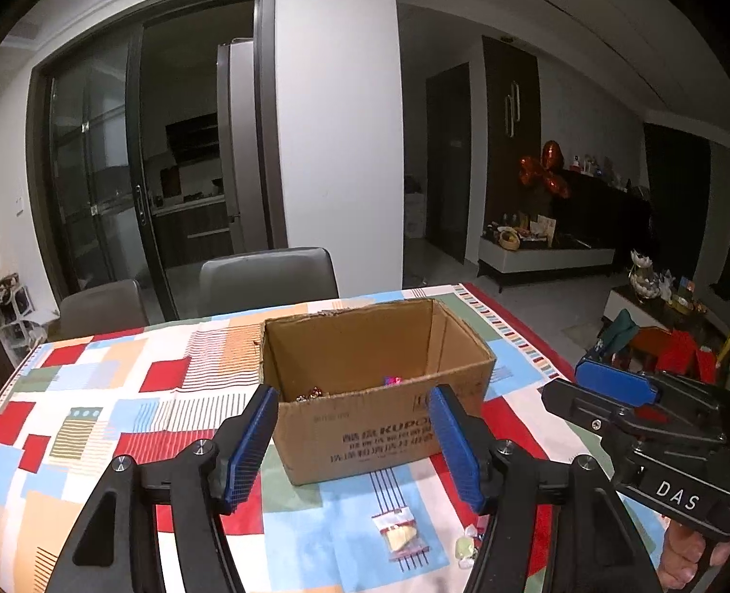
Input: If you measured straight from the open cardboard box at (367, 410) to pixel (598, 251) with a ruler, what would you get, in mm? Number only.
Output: 3517
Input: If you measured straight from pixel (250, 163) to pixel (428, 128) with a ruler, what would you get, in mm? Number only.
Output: 2624
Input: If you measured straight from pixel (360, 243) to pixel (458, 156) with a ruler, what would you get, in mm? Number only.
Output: 1932
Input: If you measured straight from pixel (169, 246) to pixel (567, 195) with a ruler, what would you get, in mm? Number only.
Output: 4250
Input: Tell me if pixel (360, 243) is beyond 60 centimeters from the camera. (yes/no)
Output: yes
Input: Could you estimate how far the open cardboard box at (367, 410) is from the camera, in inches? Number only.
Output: 9.9
